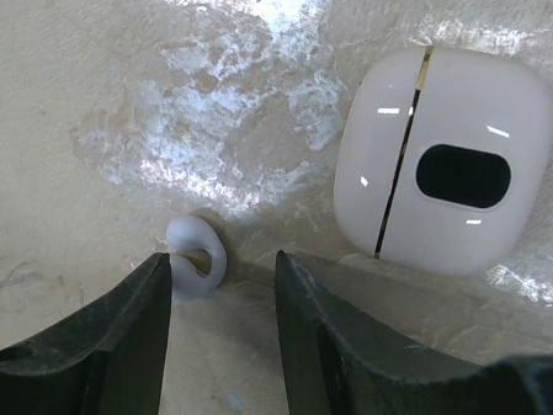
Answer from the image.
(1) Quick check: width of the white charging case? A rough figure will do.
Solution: 4 centimetres
